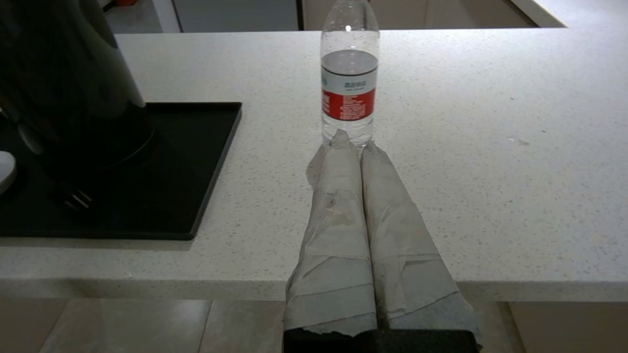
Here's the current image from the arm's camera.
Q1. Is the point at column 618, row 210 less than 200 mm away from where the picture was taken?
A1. No

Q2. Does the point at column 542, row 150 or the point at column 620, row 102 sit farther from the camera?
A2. The point at column 620, row 102

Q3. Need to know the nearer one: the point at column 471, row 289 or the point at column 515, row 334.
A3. The point at column 471, row 289

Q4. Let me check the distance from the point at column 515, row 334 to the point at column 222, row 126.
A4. 1038 mm

